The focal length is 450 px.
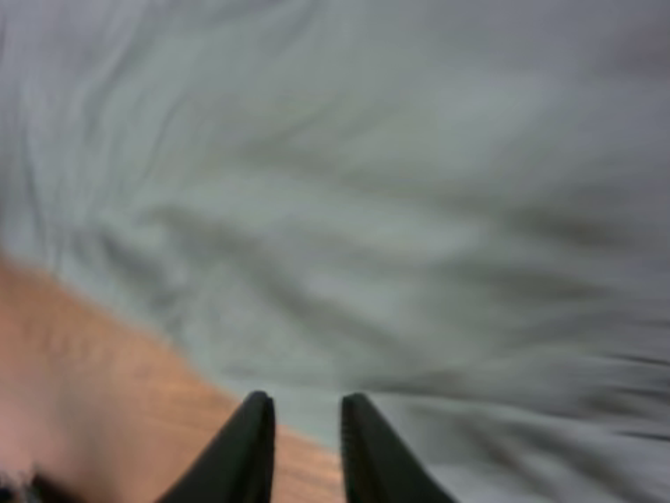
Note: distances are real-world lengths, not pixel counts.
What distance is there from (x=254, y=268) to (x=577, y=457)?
0.182 meters

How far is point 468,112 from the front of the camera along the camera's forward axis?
0.187 meters

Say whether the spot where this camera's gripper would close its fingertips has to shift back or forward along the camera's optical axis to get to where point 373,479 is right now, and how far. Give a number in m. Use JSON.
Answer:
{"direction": "back", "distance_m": 0.032}

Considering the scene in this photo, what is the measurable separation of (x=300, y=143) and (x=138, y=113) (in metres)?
0.122

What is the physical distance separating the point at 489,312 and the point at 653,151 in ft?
0.280

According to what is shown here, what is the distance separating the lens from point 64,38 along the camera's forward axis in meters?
0.294

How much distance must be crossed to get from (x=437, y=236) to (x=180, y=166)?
16.1 cm

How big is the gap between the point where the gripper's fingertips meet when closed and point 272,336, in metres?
0.179

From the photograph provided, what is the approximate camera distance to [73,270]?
36.0 centimetres

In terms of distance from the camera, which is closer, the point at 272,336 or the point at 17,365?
the point at 272,336

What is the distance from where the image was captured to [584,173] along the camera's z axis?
6.83 inches

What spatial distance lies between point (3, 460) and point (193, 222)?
20.94 inches

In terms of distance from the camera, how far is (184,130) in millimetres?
262

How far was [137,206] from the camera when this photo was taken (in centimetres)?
30.1

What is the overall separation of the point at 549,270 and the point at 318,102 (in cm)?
12.6

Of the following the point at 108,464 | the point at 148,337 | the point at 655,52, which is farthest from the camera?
the point at 108,464

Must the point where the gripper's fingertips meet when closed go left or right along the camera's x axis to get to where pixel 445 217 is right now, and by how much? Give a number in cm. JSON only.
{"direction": "right", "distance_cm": 5.5}

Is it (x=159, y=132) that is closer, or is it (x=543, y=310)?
(x=543, y=310)

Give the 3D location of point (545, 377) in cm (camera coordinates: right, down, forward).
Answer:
(9.0, 5.4, 20.0)

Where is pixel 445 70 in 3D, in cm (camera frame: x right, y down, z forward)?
(4.5, -7.4, 18.7)

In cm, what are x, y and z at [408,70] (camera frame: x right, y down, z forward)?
(3.1, -7.7, 19.4)

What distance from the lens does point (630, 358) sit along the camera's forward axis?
0.597 feet

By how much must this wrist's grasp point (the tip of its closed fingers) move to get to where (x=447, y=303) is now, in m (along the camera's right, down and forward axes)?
(0.058, -0.010, 0.118)

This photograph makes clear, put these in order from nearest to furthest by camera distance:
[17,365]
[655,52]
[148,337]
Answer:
1. [655,52]
2. [148,337]
3. [17,365]

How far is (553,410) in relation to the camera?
0.201 metres

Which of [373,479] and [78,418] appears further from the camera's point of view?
[78,418]

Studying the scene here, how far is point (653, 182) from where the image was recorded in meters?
0.164
